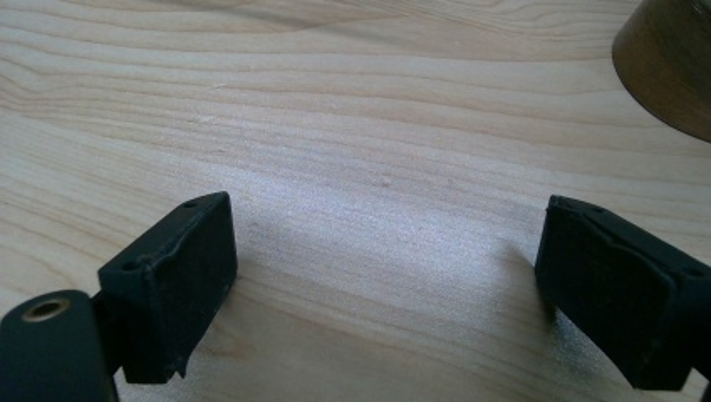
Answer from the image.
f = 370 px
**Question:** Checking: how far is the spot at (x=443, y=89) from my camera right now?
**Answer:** 0.130 m

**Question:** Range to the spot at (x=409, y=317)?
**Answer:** 0.095 m

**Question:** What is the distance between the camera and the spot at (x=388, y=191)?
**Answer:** 0.112 m

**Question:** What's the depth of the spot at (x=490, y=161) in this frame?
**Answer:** 0.116 m

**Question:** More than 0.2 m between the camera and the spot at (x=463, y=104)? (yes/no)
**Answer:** no

